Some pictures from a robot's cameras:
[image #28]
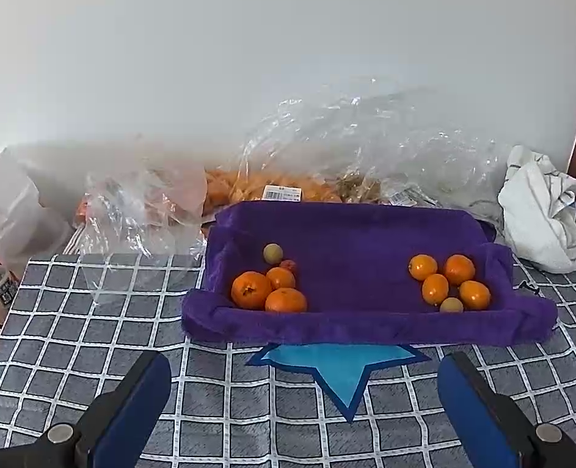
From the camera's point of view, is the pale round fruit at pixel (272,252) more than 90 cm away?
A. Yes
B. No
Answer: B
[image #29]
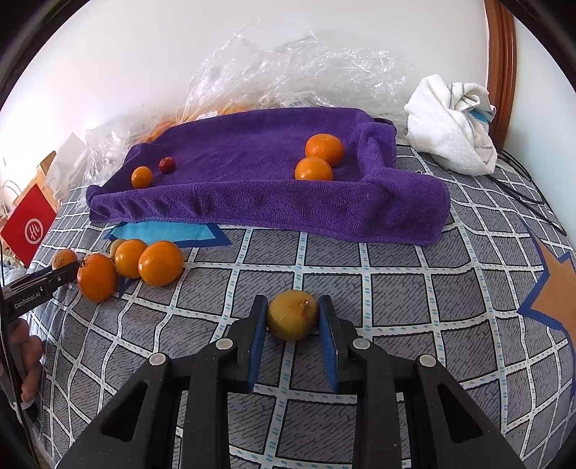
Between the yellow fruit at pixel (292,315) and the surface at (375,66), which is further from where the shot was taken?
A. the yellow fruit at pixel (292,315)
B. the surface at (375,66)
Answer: B
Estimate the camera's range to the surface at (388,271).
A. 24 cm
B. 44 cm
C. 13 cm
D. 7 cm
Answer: C
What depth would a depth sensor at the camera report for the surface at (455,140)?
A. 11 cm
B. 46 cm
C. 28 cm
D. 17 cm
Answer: D
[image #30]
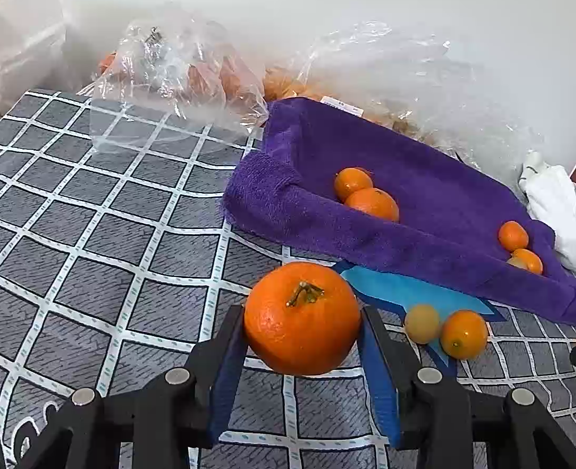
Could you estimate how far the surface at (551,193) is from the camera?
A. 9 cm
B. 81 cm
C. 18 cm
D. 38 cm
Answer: D
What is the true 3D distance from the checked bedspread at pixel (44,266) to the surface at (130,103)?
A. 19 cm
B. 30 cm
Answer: A
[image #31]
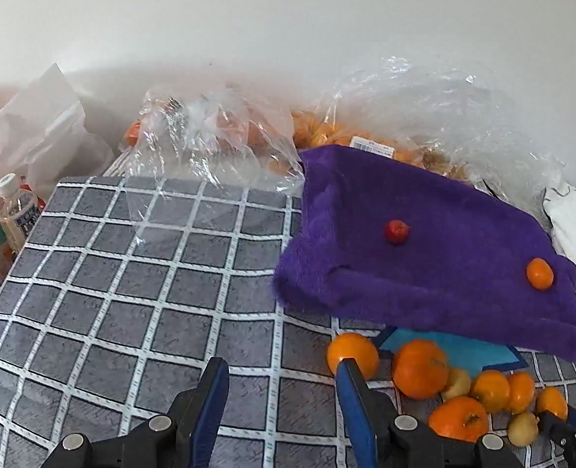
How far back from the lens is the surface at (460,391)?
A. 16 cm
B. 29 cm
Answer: A
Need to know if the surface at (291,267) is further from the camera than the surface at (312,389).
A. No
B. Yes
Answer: B
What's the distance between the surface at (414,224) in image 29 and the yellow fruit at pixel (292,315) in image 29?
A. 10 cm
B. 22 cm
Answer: A
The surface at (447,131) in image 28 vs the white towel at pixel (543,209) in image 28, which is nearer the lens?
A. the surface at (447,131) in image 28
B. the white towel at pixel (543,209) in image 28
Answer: B
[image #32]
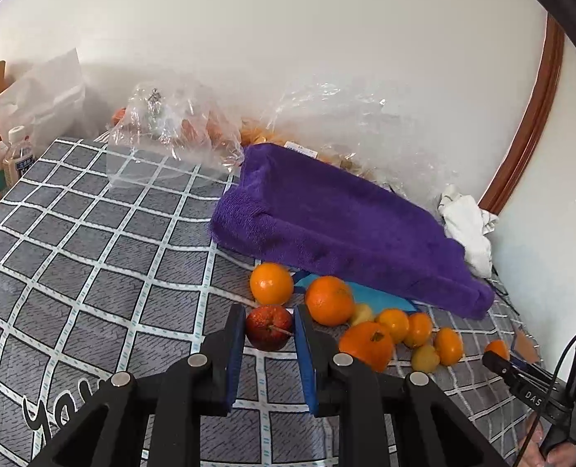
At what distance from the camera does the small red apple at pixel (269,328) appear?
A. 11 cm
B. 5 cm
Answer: A
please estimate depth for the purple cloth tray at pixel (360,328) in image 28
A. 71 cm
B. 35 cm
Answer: B
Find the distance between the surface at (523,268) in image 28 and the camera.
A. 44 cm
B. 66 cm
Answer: A
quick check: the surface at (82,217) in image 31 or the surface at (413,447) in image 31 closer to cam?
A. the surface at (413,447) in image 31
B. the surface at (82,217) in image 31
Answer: A
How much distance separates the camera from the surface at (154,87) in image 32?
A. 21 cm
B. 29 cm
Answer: B
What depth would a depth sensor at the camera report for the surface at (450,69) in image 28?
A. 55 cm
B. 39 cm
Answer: A
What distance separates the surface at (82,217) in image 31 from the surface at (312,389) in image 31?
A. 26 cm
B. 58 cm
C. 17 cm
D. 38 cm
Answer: A
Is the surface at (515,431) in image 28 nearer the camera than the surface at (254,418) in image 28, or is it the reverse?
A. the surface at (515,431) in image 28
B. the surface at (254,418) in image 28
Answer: A
